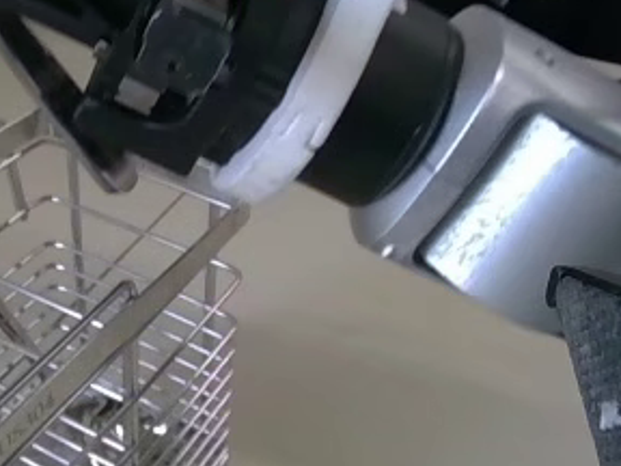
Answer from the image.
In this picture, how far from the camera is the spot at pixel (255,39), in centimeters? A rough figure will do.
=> 14
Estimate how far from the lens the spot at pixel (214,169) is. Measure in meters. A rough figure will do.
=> 0.16
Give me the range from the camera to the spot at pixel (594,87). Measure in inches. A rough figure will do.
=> 7
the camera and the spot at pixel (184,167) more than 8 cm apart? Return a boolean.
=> True
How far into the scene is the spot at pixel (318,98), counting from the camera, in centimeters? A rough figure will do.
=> 15
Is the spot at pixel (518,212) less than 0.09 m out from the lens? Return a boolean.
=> False
